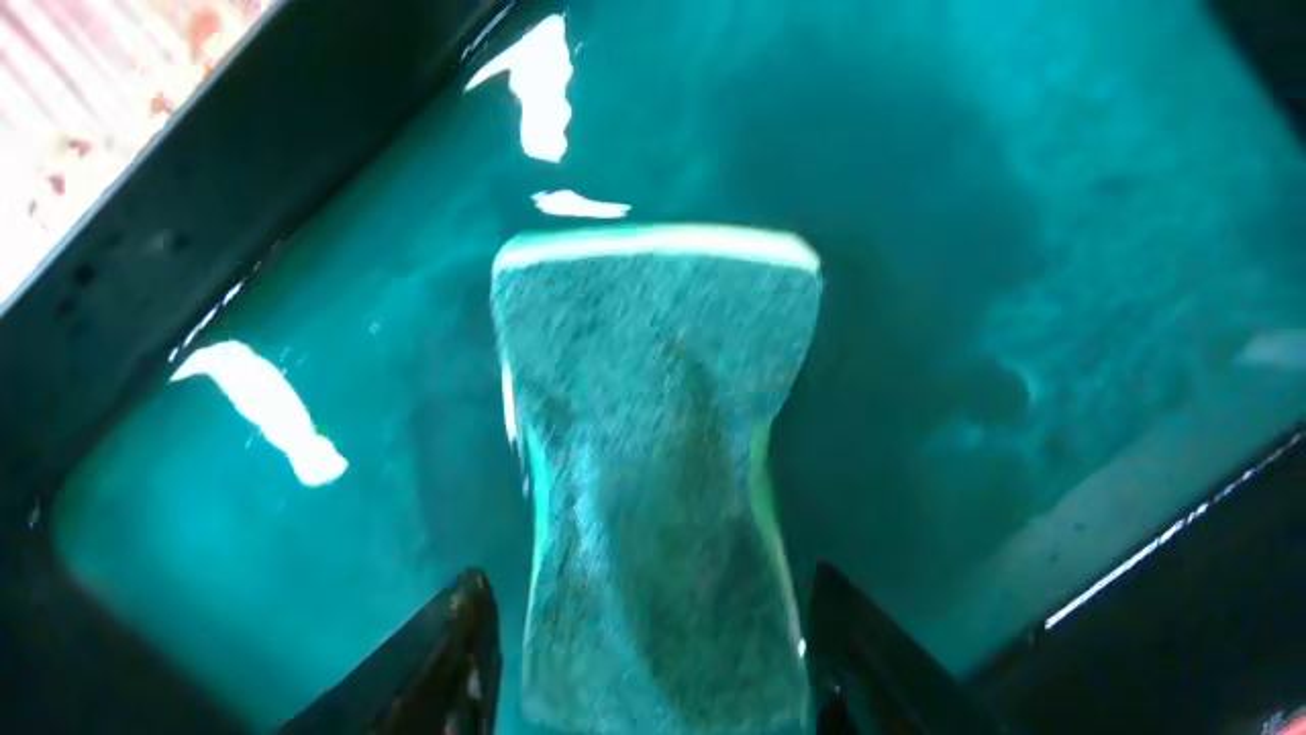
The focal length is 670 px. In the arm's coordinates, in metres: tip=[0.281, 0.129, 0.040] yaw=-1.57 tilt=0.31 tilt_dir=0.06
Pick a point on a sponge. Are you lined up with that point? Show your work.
Sponge: pixel (654, 409)
Going straight down, the gripper lands at: (652, 539)
Gap right in the picture ≈ 0.001 m
Gap up in the picture ≈ 0.023 m
Picture right, in the arm's axes = (cos(yaw), sin(yaw)) = (cos(-1.57), sin(-1.57)) = (0.001, -1.000)
Picture up, in the arm's axes = (-sin(yaw), cos(yaw)) = (1.000, 0.001)
Move = gap right × picture right + gap up × picture up = 0.001 × (0.001, -1.000) + 0.023 × (1.000, 0.001) = (0.023, -0.001) m
New position = tip + move = (0.281, 0.129) + (0.023, -0.001) = (0.304, 0.128) m
Distance to move = √(0.023² + (-0.001)²) = 0.023 m
Lined up (within 0.02 m)? 0.023 ≥ 0.02, so no
